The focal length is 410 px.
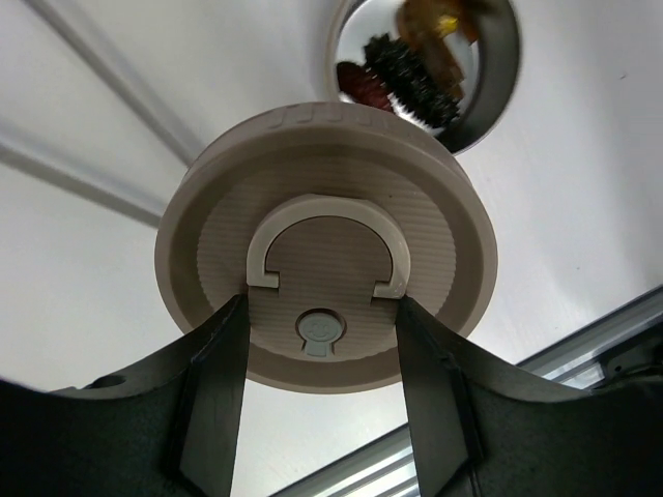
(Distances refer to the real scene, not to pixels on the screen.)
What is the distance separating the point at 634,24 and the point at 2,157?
439 millimetres

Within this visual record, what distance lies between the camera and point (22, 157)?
26.7 cm

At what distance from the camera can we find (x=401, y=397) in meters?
0.366

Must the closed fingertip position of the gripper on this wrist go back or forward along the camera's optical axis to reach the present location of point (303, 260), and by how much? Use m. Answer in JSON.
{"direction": "back", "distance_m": 0.019}

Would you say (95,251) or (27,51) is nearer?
(27,51)

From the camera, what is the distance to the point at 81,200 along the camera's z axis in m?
0.280

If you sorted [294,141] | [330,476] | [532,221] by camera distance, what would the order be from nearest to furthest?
[294,141] → [532,221] → [330,476]

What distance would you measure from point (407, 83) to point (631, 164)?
203 mm

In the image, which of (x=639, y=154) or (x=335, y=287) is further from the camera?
(x=639, y=154)

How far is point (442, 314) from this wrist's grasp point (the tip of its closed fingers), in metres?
0.043

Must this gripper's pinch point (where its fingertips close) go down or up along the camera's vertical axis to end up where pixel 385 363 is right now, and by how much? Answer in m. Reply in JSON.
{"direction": "down", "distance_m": 0.025}

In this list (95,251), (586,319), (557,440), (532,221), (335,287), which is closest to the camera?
(557,440)

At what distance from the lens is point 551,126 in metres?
0.295

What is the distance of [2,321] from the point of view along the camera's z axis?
0.997 ft

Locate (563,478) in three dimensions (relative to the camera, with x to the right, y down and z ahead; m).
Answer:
(0.027, 0.027, 0.048)

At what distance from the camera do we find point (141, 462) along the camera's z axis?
0.060m

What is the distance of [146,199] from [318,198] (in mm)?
211

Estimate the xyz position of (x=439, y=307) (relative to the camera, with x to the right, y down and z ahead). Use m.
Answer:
(0.039, 0.020, 0.148)

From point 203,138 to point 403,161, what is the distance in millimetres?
201

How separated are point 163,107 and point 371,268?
0.209m

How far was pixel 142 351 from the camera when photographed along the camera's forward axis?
1.066 ft

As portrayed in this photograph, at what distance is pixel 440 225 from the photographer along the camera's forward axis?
12.8 cm

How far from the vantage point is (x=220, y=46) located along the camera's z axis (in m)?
0.256

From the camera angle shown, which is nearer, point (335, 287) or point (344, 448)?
point (335, 287)

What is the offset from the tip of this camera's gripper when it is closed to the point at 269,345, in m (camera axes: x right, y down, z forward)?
(-0.022, 0.016, 0.005)

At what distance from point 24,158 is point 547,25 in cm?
36.4

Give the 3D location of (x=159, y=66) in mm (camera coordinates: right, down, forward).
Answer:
(-112, -119, 257)
